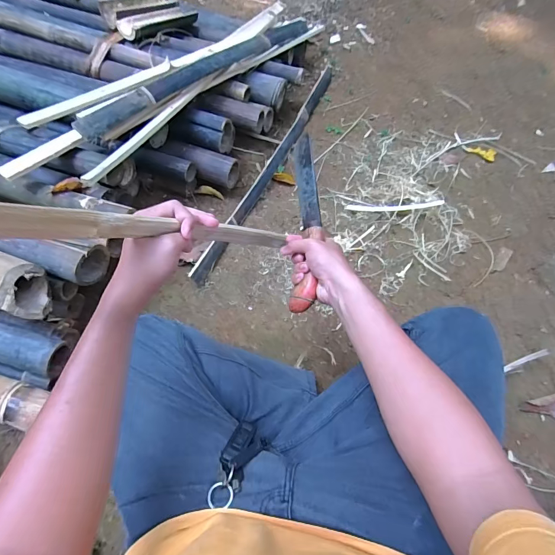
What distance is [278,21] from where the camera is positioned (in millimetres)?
1272

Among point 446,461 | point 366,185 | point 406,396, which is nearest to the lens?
point 446,461

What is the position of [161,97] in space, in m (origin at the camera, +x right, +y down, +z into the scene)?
(-0.273, -0.423, 0.865)

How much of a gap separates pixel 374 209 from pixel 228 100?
508 millimetres

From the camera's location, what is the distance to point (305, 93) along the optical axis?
1281 millimetres

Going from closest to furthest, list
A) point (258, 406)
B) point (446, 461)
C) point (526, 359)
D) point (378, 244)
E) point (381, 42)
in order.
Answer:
point (446, 461) → point (258, 406) → point (526, 359) → point (378, 244) → point (381, 42)

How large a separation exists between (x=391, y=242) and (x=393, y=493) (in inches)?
24.86

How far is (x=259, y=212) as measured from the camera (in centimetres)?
100.1

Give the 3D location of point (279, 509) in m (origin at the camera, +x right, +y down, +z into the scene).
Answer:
(0.003, 0.281, 0.446)

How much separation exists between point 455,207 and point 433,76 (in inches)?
25.07

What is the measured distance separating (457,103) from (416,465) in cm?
126.2

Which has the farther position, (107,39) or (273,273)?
(107,39)

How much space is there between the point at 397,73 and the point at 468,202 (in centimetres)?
61.5

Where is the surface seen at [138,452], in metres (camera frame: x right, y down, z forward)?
(-0.201, 0.253, 0.533)

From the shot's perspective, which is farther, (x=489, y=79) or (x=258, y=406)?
(x=489, y=79)

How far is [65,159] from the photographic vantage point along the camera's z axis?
809mm

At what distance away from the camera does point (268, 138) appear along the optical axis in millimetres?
1142

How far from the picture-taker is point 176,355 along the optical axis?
62.6 centimetres

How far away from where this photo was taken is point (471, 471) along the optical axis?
12.90 inches

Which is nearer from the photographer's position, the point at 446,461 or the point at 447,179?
the point at 446,461

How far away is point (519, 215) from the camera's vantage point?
100.7 centimetres

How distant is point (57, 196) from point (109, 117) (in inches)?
7.72

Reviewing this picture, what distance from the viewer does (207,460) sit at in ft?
1.667
